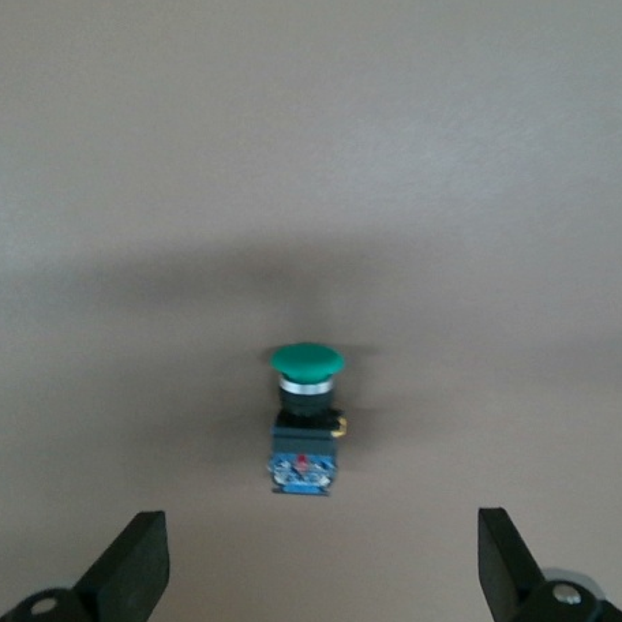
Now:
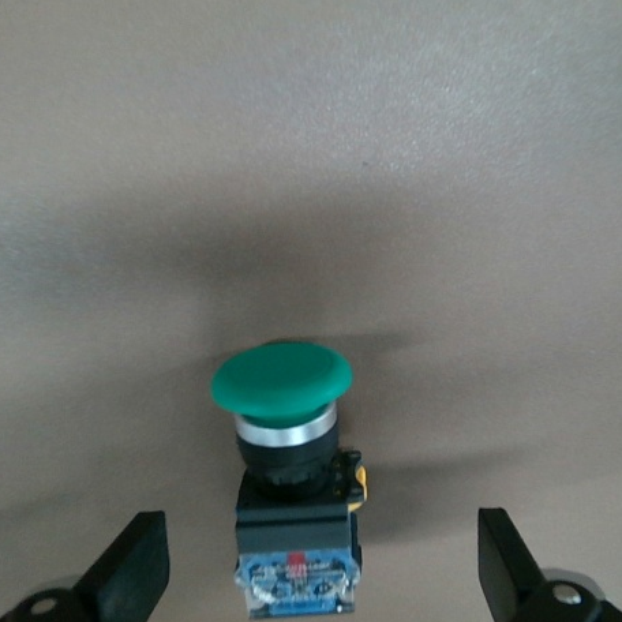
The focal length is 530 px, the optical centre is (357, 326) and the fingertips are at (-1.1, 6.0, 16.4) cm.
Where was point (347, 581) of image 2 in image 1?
[328, 476]
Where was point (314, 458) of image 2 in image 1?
[319, 403]
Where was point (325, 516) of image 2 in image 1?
[321, 436]
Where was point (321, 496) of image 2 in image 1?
[320, 426]
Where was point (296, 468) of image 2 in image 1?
[308, 408]
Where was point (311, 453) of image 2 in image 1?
[318, 400]
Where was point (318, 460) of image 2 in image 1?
[321, 405]
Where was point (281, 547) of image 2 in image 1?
[294, 451]
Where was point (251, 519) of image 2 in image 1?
[280, 433]
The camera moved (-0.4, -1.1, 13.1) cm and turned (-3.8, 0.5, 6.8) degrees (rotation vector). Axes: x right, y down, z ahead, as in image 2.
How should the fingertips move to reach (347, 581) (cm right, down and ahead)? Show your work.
In image 1: (328, 476)
Lens distortion: small
Without the rotation = (328, 476) rotated by (3.8, -0.5, -6.8) degrees = (340, 441)
Disparity in y = 441 − 581 = -140 px
Pixels from centre = 441 − 326 = 115 px
Depth = (focal length × move down − pixels from centre × move ahead) / disparity = (530 × (-1.1) − 115 × 13.1) / (-140) = (-583 − 1506.5) / (-140) = -2089.5 / (-140) = 14.9 cm
Right of the camera = (x − centre x) × depth / focal length = (347 − 357) × 14.9 / 530 = -0.3 cm
Down from the camera = (y − centre y) × depth / focal length = (581 − 326) × 14.9 / 530 = 7.2 cm
From the fingertips = (right, down, depth) − fingertips = (-0.3, 7.2, 14.9) − (-1.1, 6.0, 16.4) = (0.8, 1.2, -1.5) cm
Between the fingers? maybe
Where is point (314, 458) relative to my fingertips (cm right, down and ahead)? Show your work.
In image 1: (319, 403)
Lens distortion: small
Without the rotation = (319, 403) rotated by (3.8, -0.5, -6.8) degrees = (322, 372)
Disparity in y = 372 − 458 = -86 px
Pixels from centre = 372 − 326 = 46 px
Depth = (focal length × move down − pixels from centre × move ahead) / disparity = (530 × (-1.1) − 46 × 13.1) / (-86) = (-583 − 602.6) / (-86) = -1185.6 / (-86) = 13.8 cm
Right of the camera = (x − centre x) × depth / focal length = (314 − 357) × 13.8 / 530 = -1.1 cm
Down from the camera = (y − centre y) × depth / focal length = (458 − 326) × 13.8 / 530 = 3.4 cm
From the fingertips = (right, down, depth) − fingertips = (-1.1, 3.4, 13.8) − (-1.1, 6.0, 16.4) = (0.0, -2.6, -2.6) cm
Between the fingers? no
